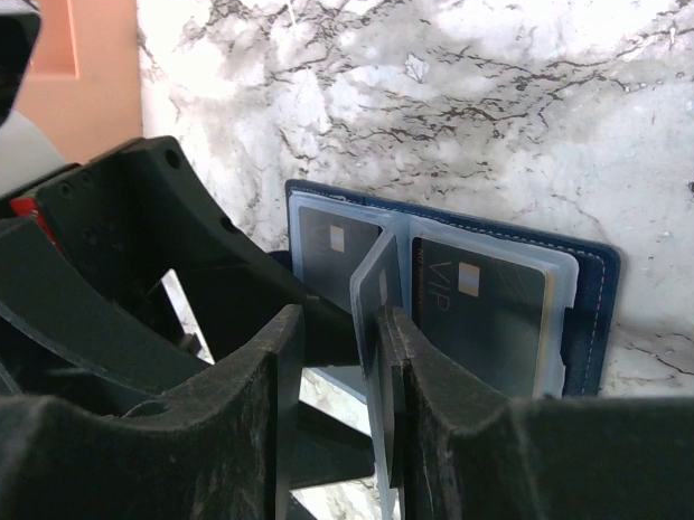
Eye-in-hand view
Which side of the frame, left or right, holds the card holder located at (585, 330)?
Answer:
right
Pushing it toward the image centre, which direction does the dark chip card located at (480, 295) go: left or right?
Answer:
left
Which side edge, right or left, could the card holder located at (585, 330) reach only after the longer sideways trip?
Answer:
left
